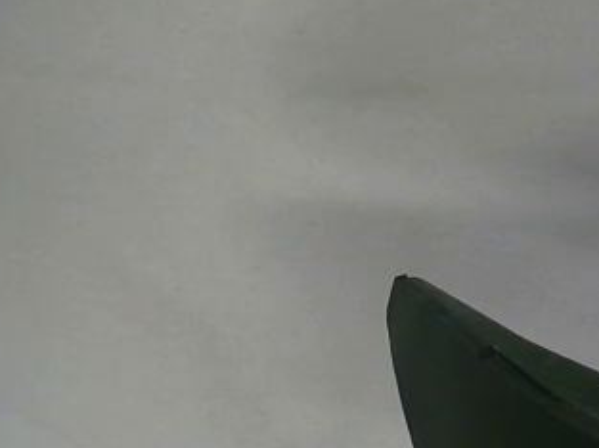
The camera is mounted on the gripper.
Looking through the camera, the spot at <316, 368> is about 23.6 cm away.
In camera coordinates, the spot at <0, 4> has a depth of 23.0 cm.
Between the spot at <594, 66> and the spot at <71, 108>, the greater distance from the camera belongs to the spot at <71, 108>.
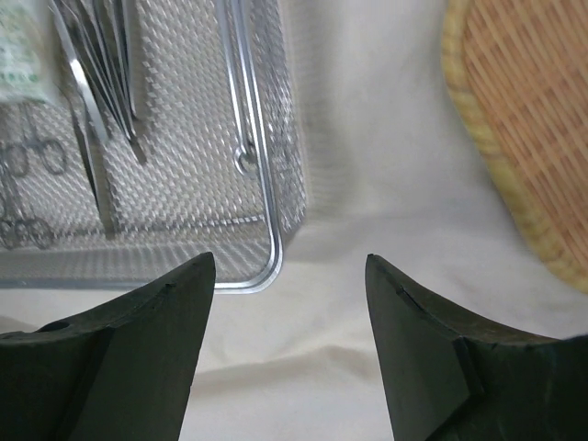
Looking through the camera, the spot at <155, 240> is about 27.9 cm away.
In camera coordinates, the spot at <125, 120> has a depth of 25.7 cm.
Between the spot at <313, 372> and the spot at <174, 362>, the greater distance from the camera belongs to the spot at <313, 372>.
